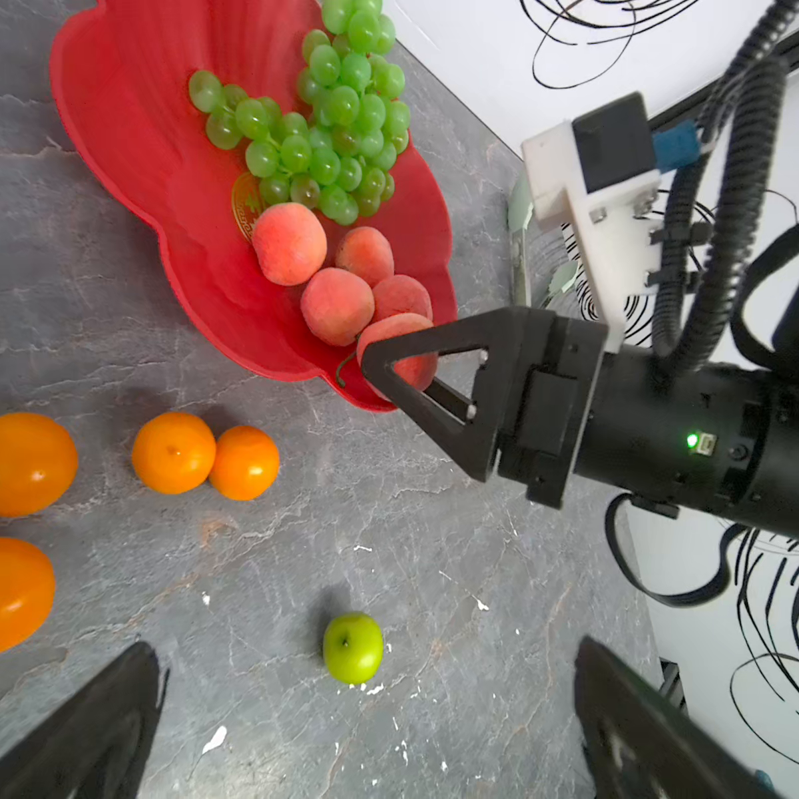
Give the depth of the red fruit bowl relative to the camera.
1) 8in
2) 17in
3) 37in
1
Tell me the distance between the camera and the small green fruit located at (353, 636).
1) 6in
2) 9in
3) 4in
2
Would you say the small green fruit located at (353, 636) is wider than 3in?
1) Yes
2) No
2
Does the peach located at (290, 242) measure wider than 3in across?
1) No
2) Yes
1
